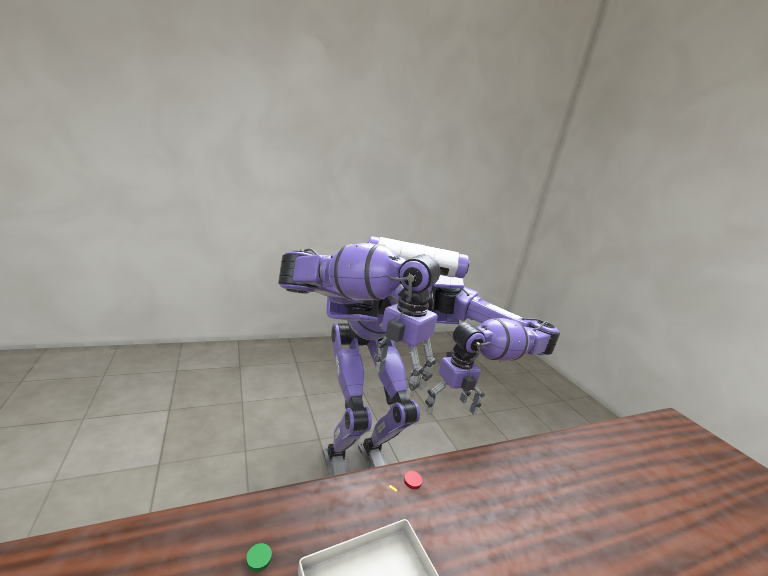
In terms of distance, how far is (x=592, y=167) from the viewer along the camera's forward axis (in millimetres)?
2775

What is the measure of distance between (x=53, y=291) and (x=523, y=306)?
346.2 centimetres

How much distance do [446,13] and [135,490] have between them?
306.2 centimetres

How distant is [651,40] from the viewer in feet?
7.885

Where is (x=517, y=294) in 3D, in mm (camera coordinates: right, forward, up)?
(1267, 3459, -62)

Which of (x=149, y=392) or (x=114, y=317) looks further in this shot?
(x=114, y=317)

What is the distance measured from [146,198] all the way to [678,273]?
322.0cm

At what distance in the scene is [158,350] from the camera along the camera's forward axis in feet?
7.811

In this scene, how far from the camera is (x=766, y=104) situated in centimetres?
188.9

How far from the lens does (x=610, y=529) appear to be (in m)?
0.828

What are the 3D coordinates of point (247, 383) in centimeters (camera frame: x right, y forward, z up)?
(-83.3, 222.5, -58.3)

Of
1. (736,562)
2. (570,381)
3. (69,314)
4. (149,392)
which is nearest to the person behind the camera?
(736,562)

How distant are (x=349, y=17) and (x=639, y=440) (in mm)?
2508

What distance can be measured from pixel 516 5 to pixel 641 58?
91.6 centimetres

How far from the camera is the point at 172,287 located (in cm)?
235.0

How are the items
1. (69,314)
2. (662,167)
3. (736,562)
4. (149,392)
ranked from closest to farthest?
(736,562)
(149,392)
(69,314)
(662,167)

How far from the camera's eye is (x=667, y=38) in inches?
91.20

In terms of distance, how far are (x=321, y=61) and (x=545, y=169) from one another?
78.95 inches

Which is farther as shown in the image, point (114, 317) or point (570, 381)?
point (570, 381)

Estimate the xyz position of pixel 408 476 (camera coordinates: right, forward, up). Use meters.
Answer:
(0.058, 0.857, -0.444)

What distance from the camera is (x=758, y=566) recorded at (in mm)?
804

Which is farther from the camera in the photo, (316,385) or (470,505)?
(316,385)

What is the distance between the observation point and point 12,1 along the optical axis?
5.366 feet
